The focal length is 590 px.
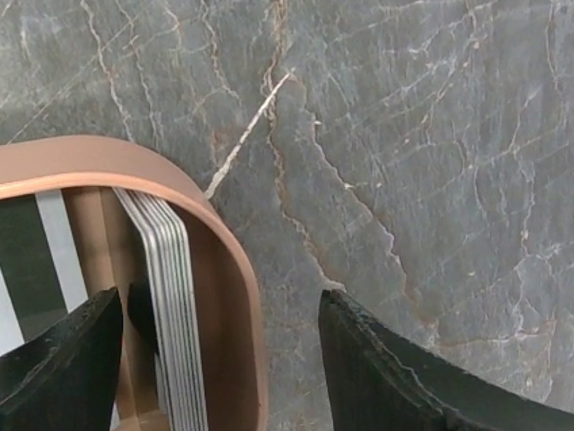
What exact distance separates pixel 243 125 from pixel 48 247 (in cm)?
6.1

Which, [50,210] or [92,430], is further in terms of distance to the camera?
[50,210]

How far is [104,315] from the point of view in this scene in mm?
126

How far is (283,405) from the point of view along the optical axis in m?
0.203

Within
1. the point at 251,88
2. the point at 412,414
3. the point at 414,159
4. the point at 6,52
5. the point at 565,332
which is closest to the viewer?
the point at 412,414

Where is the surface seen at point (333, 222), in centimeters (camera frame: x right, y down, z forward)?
(1.4, 0.2, 18.2)

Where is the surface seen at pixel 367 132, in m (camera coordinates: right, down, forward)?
(0.023, -0.024, 0.175)

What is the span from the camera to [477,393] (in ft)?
0.279

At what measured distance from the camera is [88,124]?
14.8 centimetres

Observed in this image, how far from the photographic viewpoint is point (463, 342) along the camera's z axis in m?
0.217

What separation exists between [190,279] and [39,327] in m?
0.063

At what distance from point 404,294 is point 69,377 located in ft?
0.420

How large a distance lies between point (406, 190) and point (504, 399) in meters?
0.108

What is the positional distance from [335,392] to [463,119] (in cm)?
9.3

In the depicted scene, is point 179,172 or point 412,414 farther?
point 179,172

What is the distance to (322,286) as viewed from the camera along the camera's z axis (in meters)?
0.189

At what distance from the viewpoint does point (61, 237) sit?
0.463 ft

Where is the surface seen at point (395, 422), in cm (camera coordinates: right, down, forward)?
(1.6, 3.1, 8.9)

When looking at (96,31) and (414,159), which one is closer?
(96,31)

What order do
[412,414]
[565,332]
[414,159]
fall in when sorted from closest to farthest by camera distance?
1. [412,414]
2. [414,159]
3. [565,332]

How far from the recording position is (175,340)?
0.371 ft

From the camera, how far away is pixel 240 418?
0.151 metres

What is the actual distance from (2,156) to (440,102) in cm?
12.2
